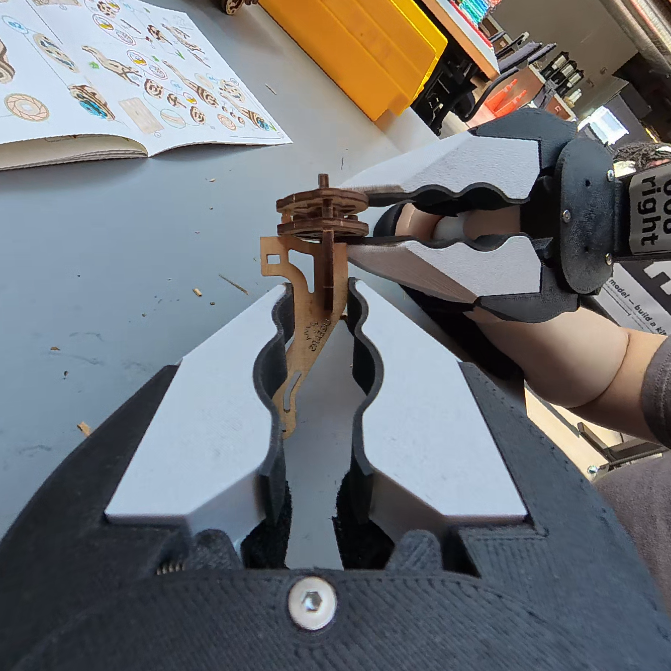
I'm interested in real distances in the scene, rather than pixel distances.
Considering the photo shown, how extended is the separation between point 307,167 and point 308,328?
24.4 cm

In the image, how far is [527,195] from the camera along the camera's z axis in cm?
17.4

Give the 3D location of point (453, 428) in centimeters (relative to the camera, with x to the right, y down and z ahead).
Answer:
(2.3, 1.8, 8.0)

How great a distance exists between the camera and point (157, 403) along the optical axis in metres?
0.084

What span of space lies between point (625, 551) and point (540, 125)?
0.571ft

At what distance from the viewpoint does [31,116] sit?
16.1 centimetres

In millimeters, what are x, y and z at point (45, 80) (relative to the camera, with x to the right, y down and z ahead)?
(-130, -115, 174)

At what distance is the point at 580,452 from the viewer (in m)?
2.310

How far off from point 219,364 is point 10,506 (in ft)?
0.262

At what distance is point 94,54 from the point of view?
8.72 inches

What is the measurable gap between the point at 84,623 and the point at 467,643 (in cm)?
4.5

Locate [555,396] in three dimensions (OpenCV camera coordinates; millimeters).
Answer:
(207, 56, 391)

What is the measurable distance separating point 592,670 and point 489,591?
1.2 cm

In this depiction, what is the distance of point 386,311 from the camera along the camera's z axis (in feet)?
0.374

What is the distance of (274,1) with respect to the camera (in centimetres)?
45.0

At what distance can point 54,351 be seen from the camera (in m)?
0.140

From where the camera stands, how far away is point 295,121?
0.359 meters
